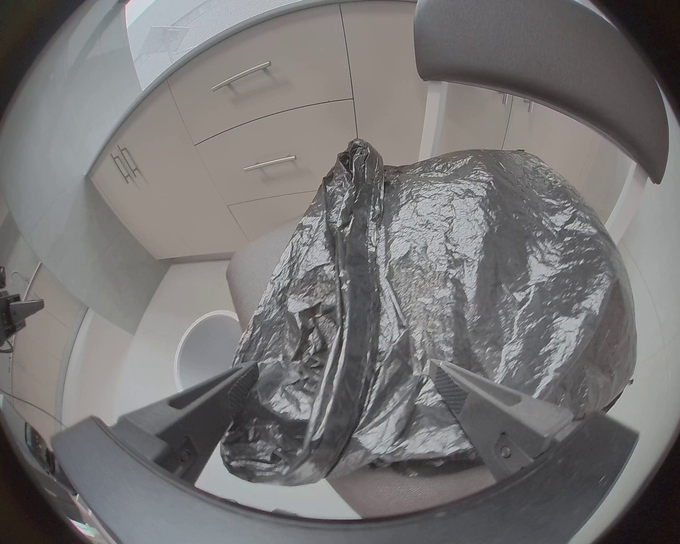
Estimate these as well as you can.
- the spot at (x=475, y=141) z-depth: 330mm
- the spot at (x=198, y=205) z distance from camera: 545mm
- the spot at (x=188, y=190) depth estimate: 490mm
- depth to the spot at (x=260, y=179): 472mm
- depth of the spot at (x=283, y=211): 564mm
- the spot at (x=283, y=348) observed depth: 105mm
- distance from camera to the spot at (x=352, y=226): 168mm
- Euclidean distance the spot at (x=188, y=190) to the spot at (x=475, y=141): 875mm
